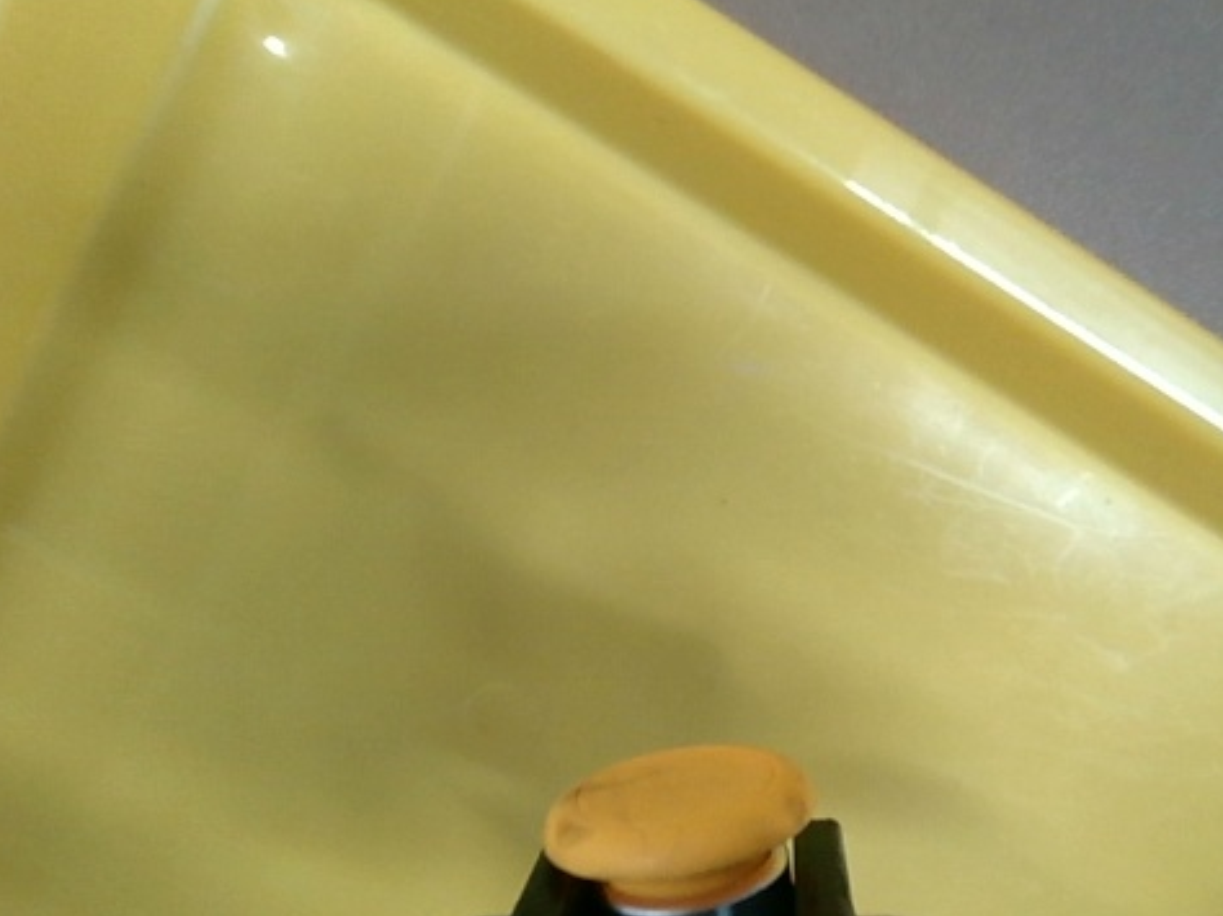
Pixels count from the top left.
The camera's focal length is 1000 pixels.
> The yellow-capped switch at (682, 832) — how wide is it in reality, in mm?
35 mm.
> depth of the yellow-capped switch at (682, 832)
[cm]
13.0 cm.
